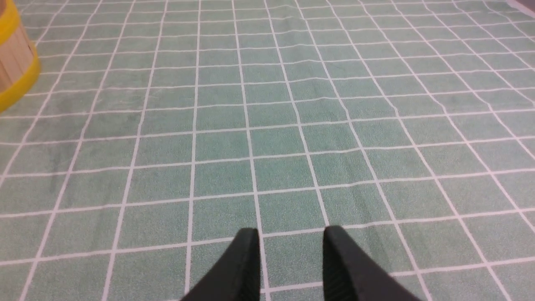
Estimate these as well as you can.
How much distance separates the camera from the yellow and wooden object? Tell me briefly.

37.7 cm or so.

